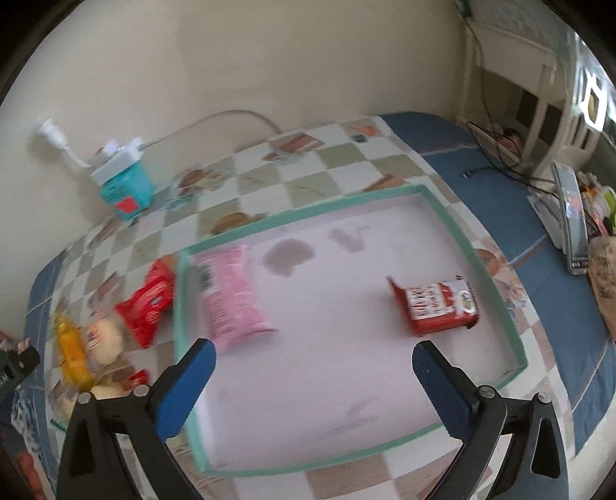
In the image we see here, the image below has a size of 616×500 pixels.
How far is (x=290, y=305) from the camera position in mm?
223

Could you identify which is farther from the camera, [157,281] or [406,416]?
[157,281]

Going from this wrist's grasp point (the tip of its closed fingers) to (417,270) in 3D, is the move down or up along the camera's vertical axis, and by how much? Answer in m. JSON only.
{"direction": "up", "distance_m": 0.038}

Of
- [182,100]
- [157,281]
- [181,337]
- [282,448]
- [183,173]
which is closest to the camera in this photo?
[282,448]

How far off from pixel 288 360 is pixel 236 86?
1.388 feet

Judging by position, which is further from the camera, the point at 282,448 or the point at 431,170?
the point at 431,170

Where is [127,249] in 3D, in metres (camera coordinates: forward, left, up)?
(0.307, 0.309, 0.037)

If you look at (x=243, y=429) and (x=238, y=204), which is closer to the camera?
(x=243, y=429)

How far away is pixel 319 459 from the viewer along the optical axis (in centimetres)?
14.9

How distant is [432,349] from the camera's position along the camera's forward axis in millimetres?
89

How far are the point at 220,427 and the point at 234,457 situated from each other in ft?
0.105

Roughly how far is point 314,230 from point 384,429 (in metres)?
0.214

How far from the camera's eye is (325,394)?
178mm

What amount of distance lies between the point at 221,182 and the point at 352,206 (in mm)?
224

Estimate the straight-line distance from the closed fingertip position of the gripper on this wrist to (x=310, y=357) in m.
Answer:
0.077

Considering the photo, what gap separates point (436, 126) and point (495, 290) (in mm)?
396

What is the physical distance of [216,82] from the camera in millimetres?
279

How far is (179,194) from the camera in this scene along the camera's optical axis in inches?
13.92

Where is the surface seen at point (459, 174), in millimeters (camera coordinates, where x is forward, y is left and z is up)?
(297, -231, 153)

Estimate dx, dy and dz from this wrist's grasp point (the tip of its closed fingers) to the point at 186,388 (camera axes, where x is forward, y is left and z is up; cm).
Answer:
(-5.6, 4.9, -0.8)

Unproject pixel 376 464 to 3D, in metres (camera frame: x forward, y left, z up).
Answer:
(0.141, -0.053, -0.159)

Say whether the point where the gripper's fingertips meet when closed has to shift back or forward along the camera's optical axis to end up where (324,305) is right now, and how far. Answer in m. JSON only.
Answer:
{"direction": "forward", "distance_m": 0.090}

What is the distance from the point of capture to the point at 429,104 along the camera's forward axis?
1.347ft

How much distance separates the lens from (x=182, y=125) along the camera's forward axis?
31.8cm

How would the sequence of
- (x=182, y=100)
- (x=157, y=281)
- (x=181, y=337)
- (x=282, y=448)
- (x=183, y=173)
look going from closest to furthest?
1. (x=282, y=448)
2. (x=181, y=337)
3. (x=157, y=281)
4. (x=182, y=100)
5. (x=183, y=173)

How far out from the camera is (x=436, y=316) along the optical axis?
17.2cm

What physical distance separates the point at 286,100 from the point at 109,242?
0.430m
